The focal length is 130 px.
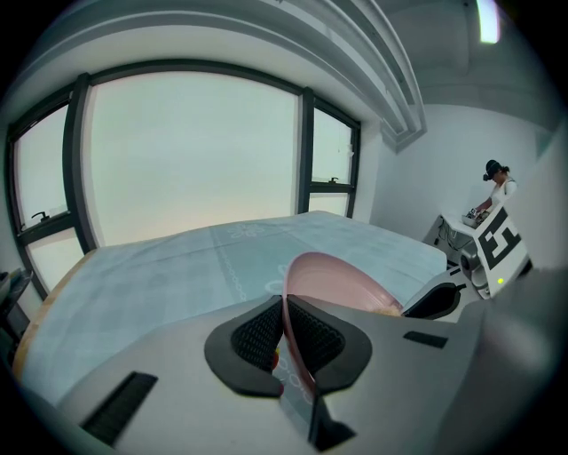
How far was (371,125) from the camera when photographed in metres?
1.241

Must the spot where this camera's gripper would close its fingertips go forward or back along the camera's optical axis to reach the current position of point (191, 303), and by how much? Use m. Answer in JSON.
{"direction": "forward", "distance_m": 0.096}

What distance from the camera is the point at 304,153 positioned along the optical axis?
3.441 feet

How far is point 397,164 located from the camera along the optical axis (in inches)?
68.80

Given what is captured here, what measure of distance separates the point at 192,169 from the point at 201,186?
122 millimetres

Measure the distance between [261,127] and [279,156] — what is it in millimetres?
267

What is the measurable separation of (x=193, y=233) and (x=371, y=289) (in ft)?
2.131

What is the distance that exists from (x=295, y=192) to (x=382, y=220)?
1520mm

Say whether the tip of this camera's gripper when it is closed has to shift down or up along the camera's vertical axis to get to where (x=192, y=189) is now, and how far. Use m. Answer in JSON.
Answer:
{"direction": "up", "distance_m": 0.300}

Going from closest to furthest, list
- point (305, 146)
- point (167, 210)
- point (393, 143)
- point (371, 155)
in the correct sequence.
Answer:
point (167, 210)
point (305, 146)
point (371, 155)
point (393, 143)

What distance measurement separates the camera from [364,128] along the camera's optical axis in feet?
4.333

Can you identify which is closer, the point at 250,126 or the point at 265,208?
the point at 250,126

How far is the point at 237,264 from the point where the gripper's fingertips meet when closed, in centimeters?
26.8

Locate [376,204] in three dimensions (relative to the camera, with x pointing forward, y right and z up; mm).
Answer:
(1598, 1241, 316)

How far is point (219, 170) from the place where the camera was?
80.6cm

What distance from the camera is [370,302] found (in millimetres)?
197

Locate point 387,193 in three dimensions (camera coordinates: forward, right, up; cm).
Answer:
(175.3, 158.7, 54.2)

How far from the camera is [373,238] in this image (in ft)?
1.675

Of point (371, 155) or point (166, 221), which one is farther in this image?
point (371, 155)

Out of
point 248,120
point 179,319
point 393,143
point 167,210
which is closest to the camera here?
point 179,319

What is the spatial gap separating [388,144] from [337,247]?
211.2cm

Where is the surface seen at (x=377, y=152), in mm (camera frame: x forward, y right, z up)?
(1292, 1107, 908)

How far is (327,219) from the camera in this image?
0.749 metres

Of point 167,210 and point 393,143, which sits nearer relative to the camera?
point 167,210

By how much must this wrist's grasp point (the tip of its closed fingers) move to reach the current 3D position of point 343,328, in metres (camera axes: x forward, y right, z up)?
(-0.053, 0.023, 0.001)

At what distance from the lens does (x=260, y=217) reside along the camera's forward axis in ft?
3.607

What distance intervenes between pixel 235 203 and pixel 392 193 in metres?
2.347
